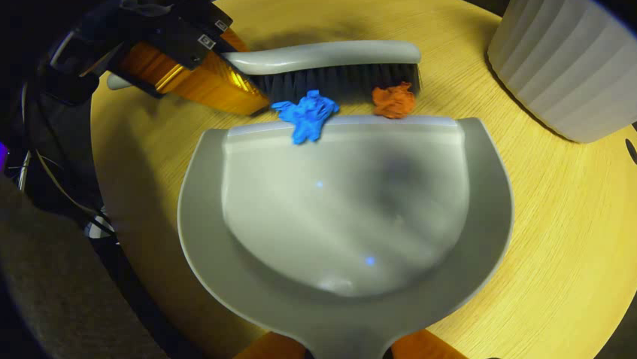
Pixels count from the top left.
the blue paper wad at (307, 114) depth: 7in
the blue paper wad at (307, 114) ↔ the grey dustpan at (347, 218) distance: 3in
distance from pixel (548, 229) to the orange paper wad at (392, 101): 7in
estimated 3D distance, pixel (225, 125) to pixel (162, 229): 5in
Distance (pixel (265, 150), pixel (532, 189)): 9in
